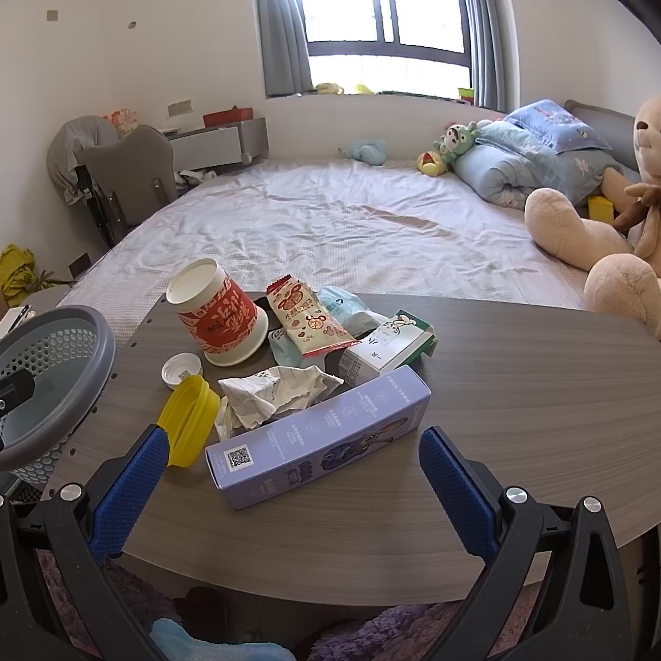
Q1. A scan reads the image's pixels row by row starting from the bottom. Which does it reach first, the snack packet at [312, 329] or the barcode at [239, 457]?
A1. the barcode

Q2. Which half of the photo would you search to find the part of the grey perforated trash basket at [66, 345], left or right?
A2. left

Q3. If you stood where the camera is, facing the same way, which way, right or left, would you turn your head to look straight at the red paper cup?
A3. left

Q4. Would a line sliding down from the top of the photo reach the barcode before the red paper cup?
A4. no

